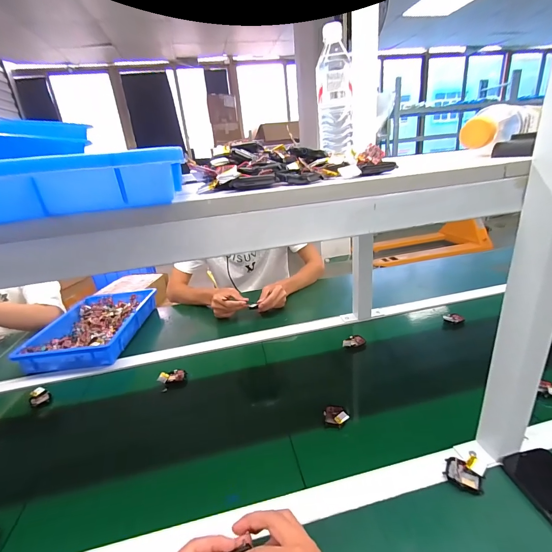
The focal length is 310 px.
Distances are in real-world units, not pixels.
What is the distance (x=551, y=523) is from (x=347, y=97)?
656mm

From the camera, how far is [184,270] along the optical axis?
105.9 centimetres

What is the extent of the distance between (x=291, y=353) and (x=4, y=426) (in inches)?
38.53

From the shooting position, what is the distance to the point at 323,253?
9.218 feet

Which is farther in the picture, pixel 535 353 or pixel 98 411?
pixel 98 411

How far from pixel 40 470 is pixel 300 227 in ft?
4.395

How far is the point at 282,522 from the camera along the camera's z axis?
1.076 ft

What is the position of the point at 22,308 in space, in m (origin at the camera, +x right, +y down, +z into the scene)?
(-0.722, 0.092, 0.867)

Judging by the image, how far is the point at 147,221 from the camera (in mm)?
270

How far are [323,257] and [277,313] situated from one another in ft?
6.472

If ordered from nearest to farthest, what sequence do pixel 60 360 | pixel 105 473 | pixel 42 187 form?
pixel 42 187 → pixel 60 360 → pixel 105 473

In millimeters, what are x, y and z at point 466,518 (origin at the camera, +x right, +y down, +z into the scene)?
(241, 306, 384)

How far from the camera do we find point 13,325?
0.850 meters

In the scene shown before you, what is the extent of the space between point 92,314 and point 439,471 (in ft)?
3.063

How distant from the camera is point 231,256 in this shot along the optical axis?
3.550 feet

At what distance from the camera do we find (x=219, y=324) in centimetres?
91.0

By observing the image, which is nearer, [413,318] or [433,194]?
[433,194]

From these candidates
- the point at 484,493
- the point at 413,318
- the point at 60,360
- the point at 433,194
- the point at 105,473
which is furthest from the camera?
the point at 105,473

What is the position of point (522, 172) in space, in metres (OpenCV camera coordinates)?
(0.270, -0.113, 0.333)

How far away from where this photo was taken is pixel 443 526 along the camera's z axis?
37.9 cm

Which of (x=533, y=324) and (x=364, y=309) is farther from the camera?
(x=364, y=309)

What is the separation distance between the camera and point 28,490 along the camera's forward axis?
102.9 cm

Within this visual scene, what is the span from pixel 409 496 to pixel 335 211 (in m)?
0.396
